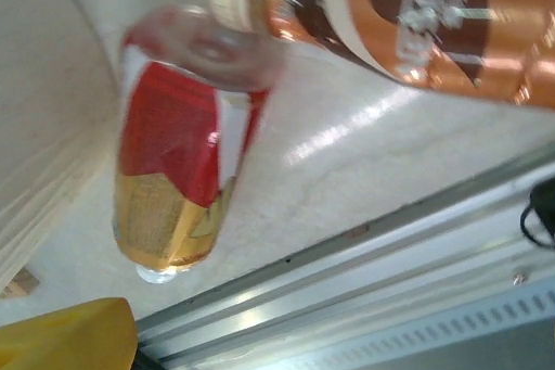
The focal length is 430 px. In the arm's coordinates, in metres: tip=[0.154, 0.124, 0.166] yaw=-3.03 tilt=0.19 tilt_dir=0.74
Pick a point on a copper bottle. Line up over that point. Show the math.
Copper bottle: pixel (451, 19)
Going straight down, the gripper lands at: (387, 65)
Gap right in the image: about 0.025 m
Gap up in the image: about 0.040 m
Image right, in the arm's axes = (cos(yaw), sin(yaw)) = (cos(-3.03), sin(-3.03)) = (-0.994, -0.111)
Image up, in the arm's axes = (-sin(yaw), cos(yaw)) = (0.111, -0.994)
Move = gap right * image right + gap up * image up = 0.025 * (-0.994, -0.111) + 0.040 * (0.111, -0.994) = (-0.020, -0.043) m
Goal = tip + move = (0.154, 0.124) + (-0.020, -0.043) = (0.134, 0.081) m
Length of the move = sqrt((-0.020)^2 + (-0.043)^2) = 0.047 m
Lined up before moving (within 0.02 m)? 0.047 >= 0.02, so no
